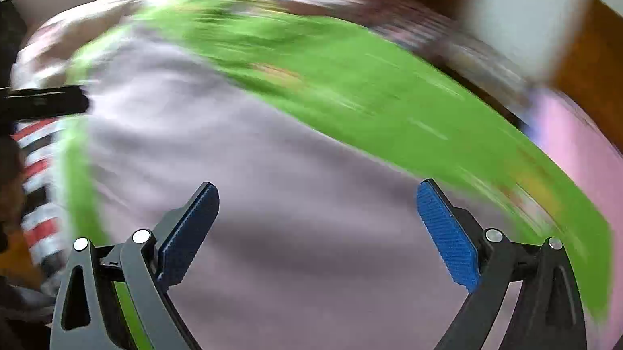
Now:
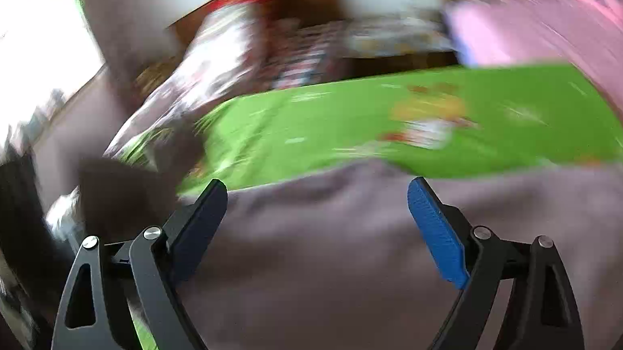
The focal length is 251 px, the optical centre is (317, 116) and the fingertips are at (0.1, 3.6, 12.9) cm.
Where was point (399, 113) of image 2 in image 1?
[512, 169]
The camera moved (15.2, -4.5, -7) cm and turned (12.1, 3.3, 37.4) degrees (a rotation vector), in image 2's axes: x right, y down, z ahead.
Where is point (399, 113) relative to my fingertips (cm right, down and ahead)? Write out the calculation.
Match in image 1: (512, 169)
Lens distortion: too large to triangulate
Depth ≈ 33.8 cm
Right of the camera ≈ 11.5 cm
Down from the camera ≈ -0.4 cm
Offset = (right, down, depth) − fingertips = (11.5, -0.4, 33.8) − (0.1, 3.6, 12.9) = (11.4, -4.0, 20.9) cm
If I closed now, would that point be between the fingertips? no
